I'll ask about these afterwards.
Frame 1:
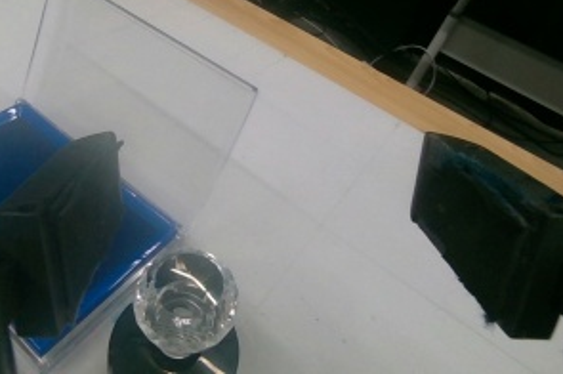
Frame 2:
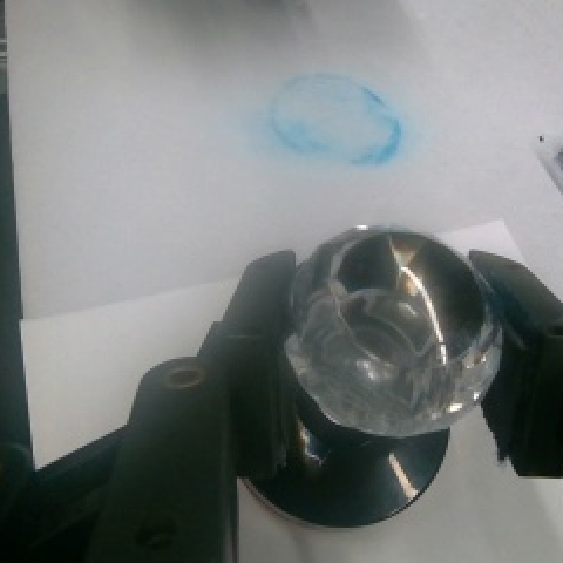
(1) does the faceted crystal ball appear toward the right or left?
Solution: right
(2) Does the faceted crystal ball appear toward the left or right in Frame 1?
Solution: left
